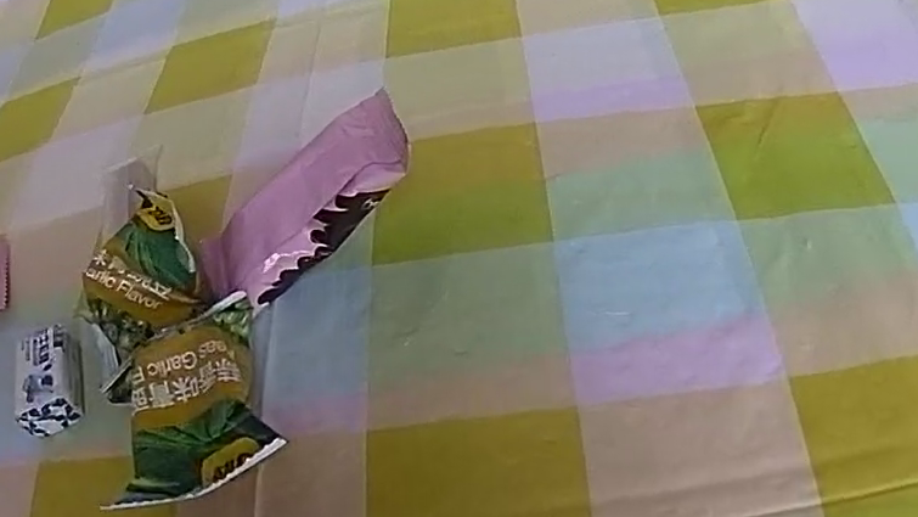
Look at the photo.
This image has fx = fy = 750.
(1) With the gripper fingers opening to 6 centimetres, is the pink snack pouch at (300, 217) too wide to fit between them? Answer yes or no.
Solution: no
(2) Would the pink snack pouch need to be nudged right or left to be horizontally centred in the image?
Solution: right
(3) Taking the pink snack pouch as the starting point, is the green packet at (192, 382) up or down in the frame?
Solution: down
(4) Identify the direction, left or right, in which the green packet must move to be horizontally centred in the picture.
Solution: right
